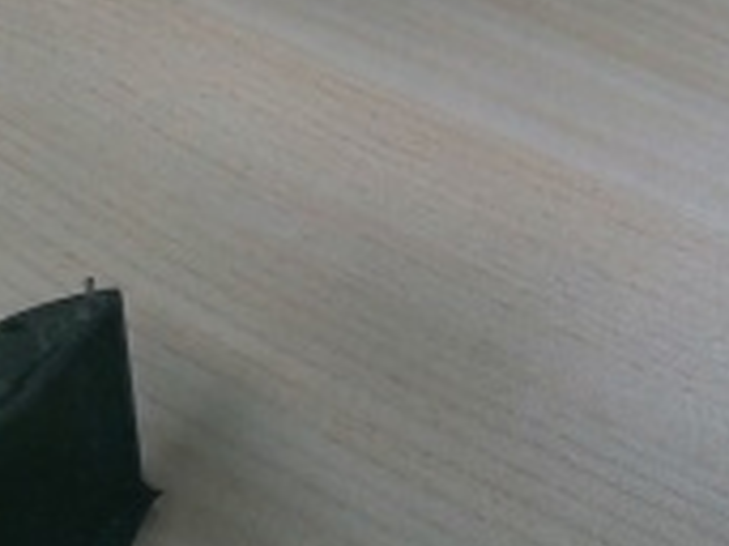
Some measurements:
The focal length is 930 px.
am i right that the surface at [705, 484] is further from camera than the surface at [688, 31]
Yes or no? -> no
What depth would a depth sensor at the camera report for the surface at [321, 6] (centimetres)? -> The depth is 13.3cm.
Give the depth of the surface at [130, 100] relative to the camera. I need it in centimetres. -> About 12.8cm.
What's the distance between the surface at [347, 300] and the surface at [266, 151] (centimetres)? -> Close to 2.5cm.
What's the distance between the surface at [688, 31] and the surface at [705, 484] (centimetres)? -> Around 6.4cm, point to point.
please estimate depth for the surface at [266, 151]
I need it in centimetres. -> I'd estimate 12.2cm.
How far back from the lens is the surface at [347, 300] (centimetres)? -> Around 11.1cm.
